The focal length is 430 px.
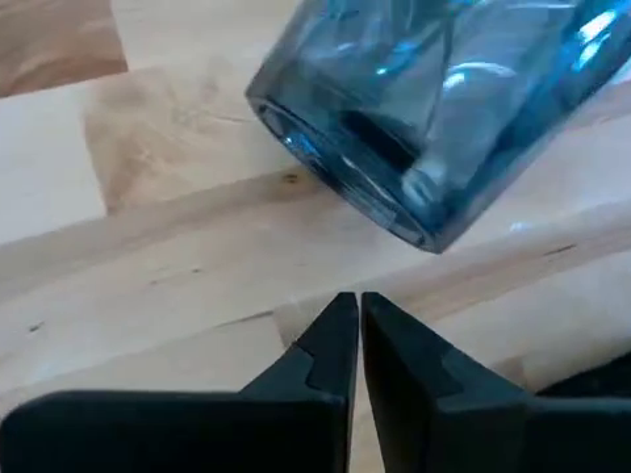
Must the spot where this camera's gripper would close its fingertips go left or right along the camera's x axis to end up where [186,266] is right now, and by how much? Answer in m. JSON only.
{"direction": "left", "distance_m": 0.052}

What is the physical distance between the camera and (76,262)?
5.05 inches

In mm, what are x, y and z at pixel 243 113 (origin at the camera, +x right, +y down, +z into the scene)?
(-23, -40, 138)

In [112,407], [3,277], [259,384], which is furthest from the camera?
[3,277]

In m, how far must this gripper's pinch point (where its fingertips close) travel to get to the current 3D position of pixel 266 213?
0.048

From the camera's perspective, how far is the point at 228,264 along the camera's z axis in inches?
5.31

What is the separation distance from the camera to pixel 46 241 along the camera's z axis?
127 mm

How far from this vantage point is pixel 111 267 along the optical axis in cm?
13.0

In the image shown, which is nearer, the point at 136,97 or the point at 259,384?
the point at 259,384

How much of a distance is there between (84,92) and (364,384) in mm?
126

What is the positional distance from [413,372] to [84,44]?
13.6 cm

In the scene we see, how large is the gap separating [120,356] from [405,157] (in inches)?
4.06

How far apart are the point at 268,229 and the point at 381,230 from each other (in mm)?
38

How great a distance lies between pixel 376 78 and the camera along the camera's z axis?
0.270 ft

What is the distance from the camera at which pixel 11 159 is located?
0.127 meters

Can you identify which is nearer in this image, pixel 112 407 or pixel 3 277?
pixel 112 407

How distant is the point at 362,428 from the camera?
13.8 centimetres

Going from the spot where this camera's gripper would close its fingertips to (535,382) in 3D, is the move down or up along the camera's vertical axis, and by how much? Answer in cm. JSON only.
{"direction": "down", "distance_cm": 3.2}

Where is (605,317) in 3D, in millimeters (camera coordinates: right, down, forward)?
(108, 30, 155)

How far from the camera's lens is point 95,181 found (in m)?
0.130

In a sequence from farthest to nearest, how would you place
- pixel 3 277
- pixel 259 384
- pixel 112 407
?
pixel 3 277 > pixel 259 384 > pixel 112 407

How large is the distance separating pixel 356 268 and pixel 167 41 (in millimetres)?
95

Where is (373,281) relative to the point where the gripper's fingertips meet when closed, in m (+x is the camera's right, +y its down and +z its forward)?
(0.008, -0.005, 0.032)

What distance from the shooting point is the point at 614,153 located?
0.522 feet

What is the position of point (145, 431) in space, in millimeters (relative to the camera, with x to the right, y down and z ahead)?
(-14, 16, 35)

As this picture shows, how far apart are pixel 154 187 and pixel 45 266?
0.039 m

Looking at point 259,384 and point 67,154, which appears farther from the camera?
point 67,154
